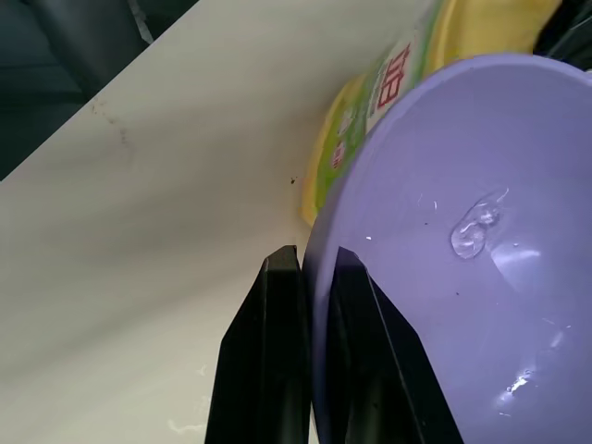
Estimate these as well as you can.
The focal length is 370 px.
Q: distance camera the spot at (199, 200)
Use millimetres. A rough figure will do.
A: ~258 millimeters
Q: what depth is the spot at (186, 219) at
Use millimetres. A rough figure will do.
A: ~252 millimeters
Q: Need depth of the spot at (238, 165) from the camera. Use millimetres. A rough figure will do.
A: ~273 millimeters
